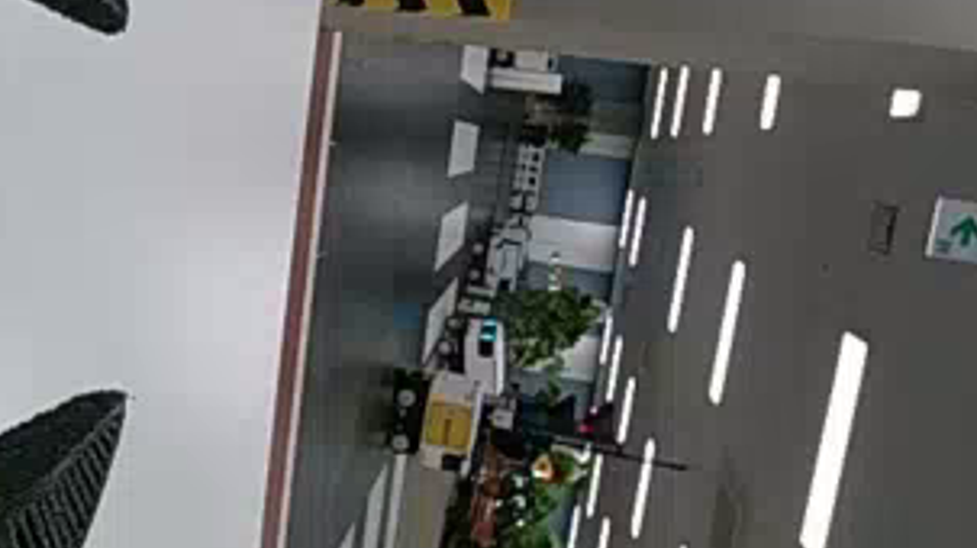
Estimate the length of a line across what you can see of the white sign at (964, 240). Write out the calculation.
Real size: about 21.5 cm
Edges: (962, 262), (970, 205)
Apparent size = sqrt((970 - 962)^2 + (262 - 205)^2) = 58 px
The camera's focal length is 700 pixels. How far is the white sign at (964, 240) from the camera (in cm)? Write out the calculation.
Depth = focal length * real size / apparent size = 700 * 21.5 / 58 = 259.5 cm
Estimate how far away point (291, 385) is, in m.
3.26
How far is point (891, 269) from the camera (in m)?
3.40
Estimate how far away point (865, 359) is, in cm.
351.4
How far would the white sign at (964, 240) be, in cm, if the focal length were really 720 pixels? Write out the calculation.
Depth = focal length * real size / apparent size = 720 * 21.5 / 58 = 266.9 cm
